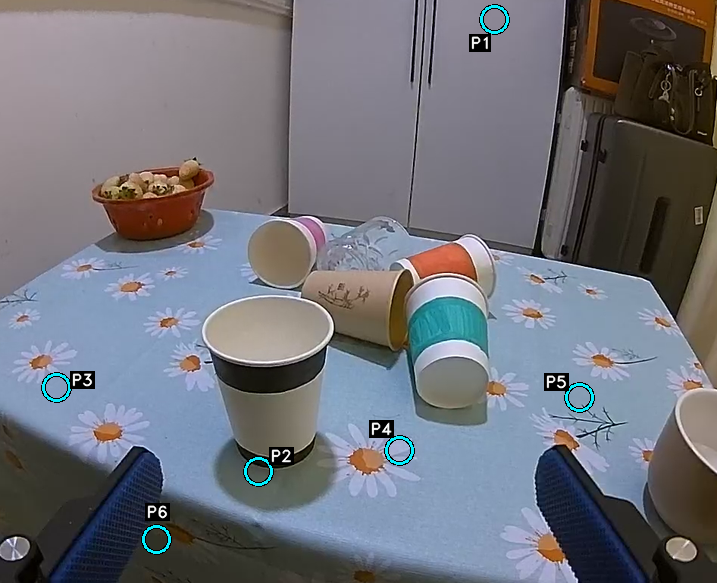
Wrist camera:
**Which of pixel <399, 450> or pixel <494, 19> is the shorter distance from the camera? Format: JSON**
{"answer": "pixel <399, 450>"}

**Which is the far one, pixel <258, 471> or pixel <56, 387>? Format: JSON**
{"answer": "pixel <56, 387>"}

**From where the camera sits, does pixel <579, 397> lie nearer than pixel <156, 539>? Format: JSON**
{"answer": false}

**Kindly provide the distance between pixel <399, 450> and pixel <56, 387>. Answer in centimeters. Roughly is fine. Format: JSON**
{"answer_cm": 28}

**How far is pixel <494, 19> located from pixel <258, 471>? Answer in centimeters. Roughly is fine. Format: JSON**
{"answer_cm": 166}

